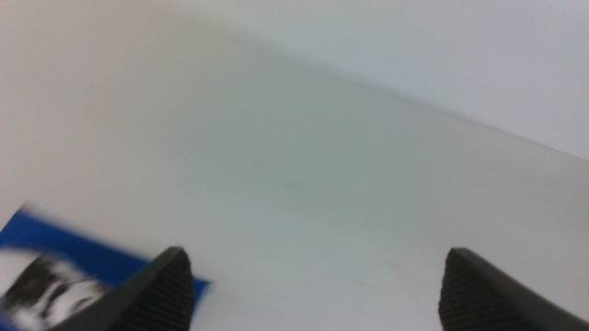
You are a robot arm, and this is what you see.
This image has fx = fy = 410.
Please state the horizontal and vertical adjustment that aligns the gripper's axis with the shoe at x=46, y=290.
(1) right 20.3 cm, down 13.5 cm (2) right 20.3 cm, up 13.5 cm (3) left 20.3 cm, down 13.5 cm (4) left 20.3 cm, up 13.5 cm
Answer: (3) left 20.3 cm, down 13.5 cm
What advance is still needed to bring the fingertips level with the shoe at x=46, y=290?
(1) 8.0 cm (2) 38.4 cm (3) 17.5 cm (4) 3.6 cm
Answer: (3) 17.5 cm
